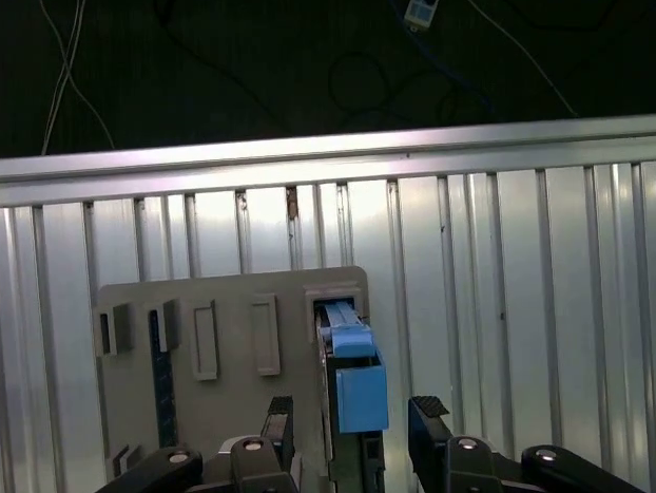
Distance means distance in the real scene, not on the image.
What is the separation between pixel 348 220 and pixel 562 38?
120.3 cm

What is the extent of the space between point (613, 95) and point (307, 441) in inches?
52.37

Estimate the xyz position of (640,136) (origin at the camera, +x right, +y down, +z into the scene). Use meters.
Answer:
(0.250, -0.088, 0.333)

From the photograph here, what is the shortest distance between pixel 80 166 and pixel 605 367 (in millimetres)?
445

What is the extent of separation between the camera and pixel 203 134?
3.782 ft

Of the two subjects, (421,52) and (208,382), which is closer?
(208,382)

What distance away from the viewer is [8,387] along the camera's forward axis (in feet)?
1.054

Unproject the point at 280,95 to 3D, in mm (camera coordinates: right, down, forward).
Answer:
(-132, -414, 1153)

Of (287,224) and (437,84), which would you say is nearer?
(287,224)

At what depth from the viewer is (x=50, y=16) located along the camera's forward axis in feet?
3.751

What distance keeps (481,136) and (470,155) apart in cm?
1.6

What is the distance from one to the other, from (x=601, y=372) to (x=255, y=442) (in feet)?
1.085

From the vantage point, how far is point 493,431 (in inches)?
12.99

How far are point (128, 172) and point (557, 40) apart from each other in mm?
1280

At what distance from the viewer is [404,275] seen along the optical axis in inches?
13.05

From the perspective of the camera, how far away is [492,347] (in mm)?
332

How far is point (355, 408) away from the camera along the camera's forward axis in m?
0.169

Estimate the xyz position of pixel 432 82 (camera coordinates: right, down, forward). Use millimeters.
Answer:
(290, -453, 1163)

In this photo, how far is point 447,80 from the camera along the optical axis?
1.164 metres

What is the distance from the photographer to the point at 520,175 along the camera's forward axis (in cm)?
33.1

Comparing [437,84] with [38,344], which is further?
[437,84]
